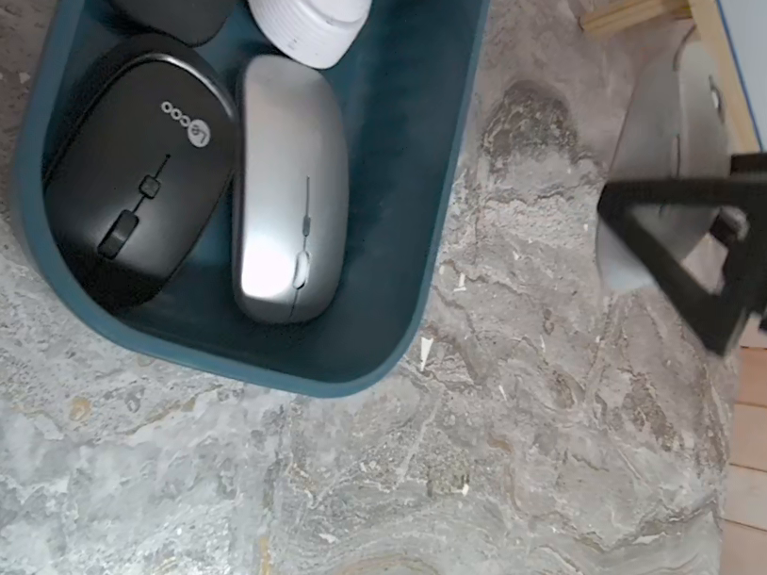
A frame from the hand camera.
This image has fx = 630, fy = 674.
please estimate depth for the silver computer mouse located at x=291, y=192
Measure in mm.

267 mm

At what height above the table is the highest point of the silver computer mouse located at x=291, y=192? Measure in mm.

28 mm

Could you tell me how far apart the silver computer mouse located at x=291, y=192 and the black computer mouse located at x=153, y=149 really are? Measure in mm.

62 mm

